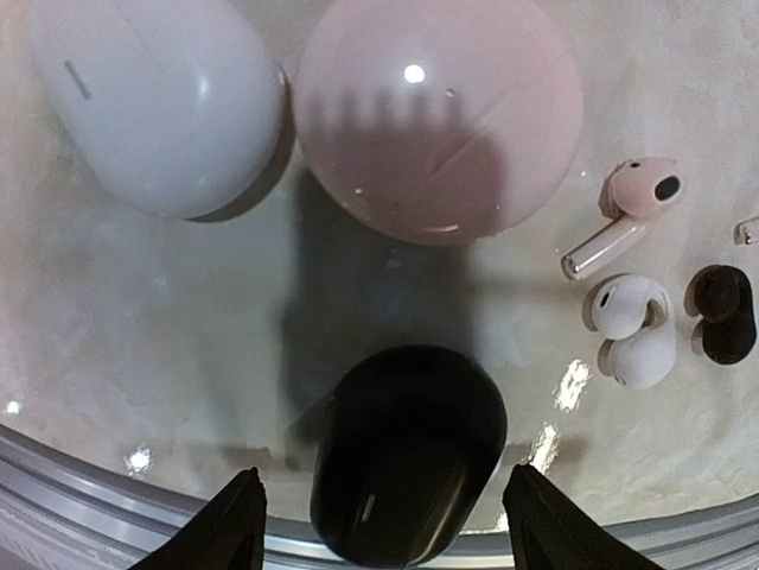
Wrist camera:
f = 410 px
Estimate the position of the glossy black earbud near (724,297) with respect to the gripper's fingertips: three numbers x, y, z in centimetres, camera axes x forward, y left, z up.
(-1.5, -8.7, 4.9)
